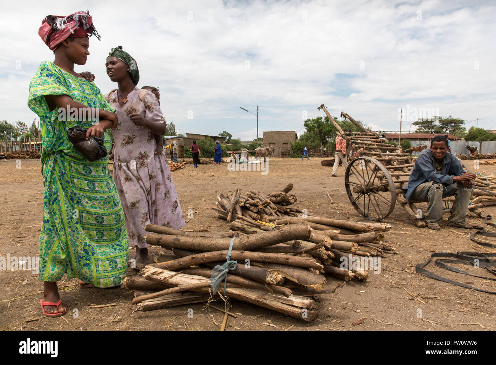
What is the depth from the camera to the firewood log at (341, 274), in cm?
279.5
